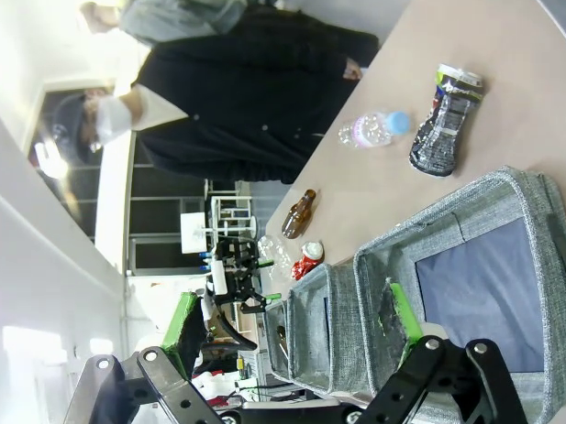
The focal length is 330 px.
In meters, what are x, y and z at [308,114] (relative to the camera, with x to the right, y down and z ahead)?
(0.080, -0.306, 1.013)

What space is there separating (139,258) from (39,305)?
295.3cm

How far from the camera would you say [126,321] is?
484.3cm

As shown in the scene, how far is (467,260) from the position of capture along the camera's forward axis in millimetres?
347

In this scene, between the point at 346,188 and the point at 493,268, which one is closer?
the point at 493,268

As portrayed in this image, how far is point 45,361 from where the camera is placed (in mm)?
2130

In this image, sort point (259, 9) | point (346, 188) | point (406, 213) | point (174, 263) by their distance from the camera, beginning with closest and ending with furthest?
point (406, 213) < point (346, 188) < point (259, 9) < point (174, 263)

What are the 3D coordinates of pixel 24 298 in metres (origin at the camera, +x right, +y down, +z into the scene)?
(-2.112, 0.692, 2.094)

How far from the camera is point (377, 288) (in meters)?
0.452

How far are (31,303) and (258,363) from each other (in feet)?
6.479

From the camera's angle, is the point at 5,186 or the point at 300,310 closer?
the point at 300,310

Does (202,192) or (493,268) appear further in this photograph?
(202,192)

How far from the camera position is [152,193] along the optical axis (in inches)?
214.90

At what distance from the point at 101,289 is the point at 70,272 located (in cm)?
100.0

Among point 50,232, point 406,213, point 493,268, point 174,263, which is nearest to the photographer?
point 493,268

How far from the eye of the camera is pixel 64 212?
3250mm

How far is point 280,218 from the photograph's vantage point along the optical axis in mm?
1122

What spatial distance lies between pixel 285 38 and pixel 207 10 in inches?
13.33

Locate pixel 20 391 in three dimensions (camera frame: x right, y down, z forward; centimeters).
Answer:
(-187.9, 127.4, 160.7)

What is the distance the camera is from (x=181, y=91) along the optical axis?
87.0cm

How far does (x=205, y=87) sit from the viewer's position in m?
0.887

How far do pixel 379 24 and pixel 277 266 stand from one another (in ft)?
4.754

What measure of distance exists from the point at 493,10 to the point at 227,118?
2.561 feet
